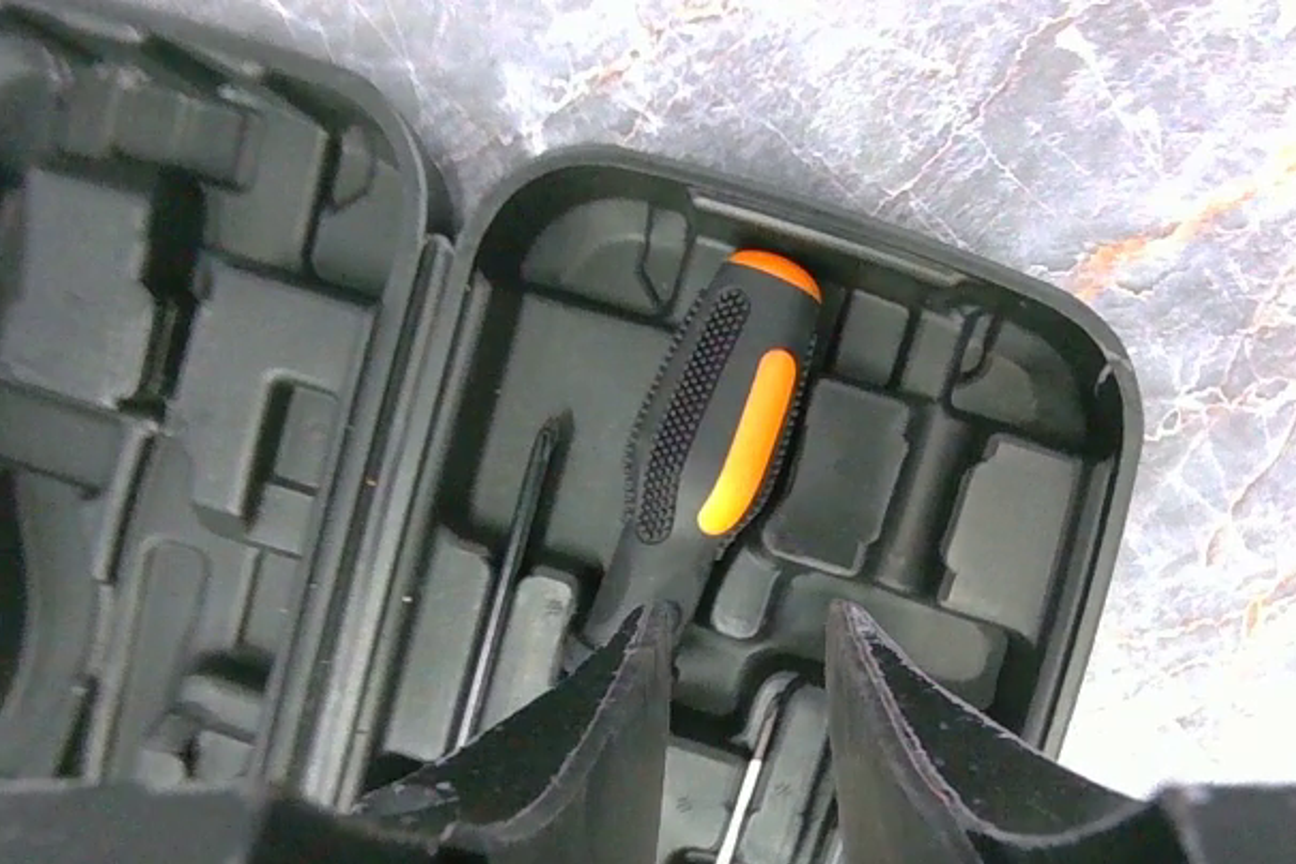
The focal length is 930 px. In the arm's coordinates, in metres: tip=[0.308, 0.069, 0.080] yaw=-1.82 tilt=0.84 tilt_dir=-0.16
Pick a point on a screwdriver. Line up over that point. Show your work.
Screwdriver: at (713, 426)
Where the gripper would land: (776, 581)
Error right in the image ≈ -0.011 m
Error up in the image ≈ 0.033 m
Image right, in the arm's axes = (cos(yaw), sin(yaw)) = (cos(-1.82), sin(-1.82)) = (-0.247, -0.969)
Image up, in the arm's axes = (-sin(yaw), cos(yaw)) = (0.969, -0.247)
Move = error right * image right + error up * image up = -0.011 * (-0.247, -0.969) + 0.033 * (0.969, -0.247) = (0.035, 0.003) m
Target = tip + move = (0.308, 0.069) + (0.035, 0.003) = (0.343, 0.072) m
Length of the move = sqrt(0.035^2 + 0.003^2) = 0.035 m
Lined up already (within 0.02 m)? 0.035 >= 0.02, so no
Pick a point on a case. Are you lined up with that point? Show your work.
Case: at (217, 373)
Where the gripper would land: (776, 581)
Error right in the image ≈ -0.123 m
Error up in the image ≈ 0.046 m
Image right, in the arm's axes = (cos(yaw), sin(yaw)) = (cos(-1.82), sin(-1.82)) = (-0.247, -0.969)
Image up, in the arm's axes = (-sin(yaw), cos(yaw)) = (0.969, -0.247)
Move = error right * image right + error up * image up = -0.123 * (-0.247, -0.969) + 0.046 * (0.969, -0.247) = (0.075, 0.108) m
Target = tip + move = (0.308, 0.069) + (0.075, 0.108) = (0.383, 0.177) m
Length of the move = sqrt(0.075^2 + 0.108^2) = 0.131 m
Lined up (within 0.02 m)? 0.131 >= 0.02, so no
